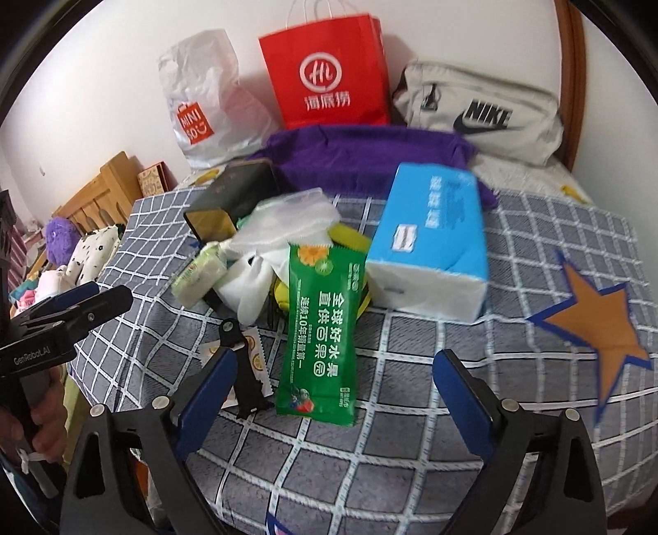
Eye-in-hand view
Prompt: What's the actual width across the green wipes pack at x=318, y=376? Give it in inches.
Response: 1.7 in

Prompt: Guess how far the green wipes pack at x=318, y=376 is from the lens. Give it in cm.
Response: 16.4 cm

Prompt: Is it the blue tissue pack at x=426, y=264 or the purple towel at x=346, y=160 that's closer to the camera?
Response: the blue tissue pack

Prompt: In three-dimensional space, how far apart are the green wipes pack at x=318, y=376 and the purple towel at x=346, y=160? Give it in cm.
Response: 34.8 cm

